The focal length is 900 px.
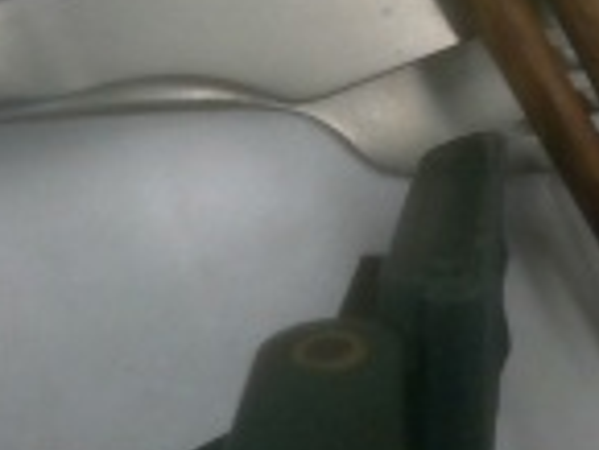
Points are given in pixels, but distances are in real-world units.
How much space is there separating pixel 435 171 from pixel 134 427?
0.05 metres

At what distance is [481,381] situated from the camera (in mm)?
69

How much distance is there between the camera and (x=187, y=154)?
0.12 meters

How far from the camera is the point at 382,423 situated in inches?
2.44

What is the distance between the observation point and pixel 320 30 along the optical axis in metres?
0.10

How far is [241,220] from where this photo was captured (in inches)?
4.55

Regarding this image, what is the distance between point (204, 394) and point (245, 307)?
11 millimetres

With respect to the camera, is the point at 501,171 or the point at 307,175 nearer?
the point at 501,171

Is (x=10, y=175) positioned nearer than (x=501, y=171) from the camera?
No

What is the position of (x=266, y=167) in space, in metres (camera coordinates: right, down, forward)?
(-0.004, -0.007, 0.115)

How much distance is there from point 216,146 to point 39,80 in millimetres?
23

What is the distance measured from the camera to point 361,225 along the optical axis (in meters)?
0.12

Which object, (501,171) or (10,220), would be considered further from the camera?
(10,220)

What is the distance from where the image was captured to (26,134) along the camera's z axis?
113 mm

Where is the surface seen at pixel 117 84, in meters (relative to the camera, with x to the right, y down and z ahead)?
(-0.018, -0.015, 0.101)

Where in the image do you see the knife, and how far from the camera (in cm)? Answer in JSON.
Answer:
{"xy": [270, 2], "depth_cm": 9.9}

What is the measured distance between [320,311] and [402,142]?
0.078 feet

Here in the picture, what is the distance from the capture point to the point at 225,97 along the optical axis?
0.336 ft
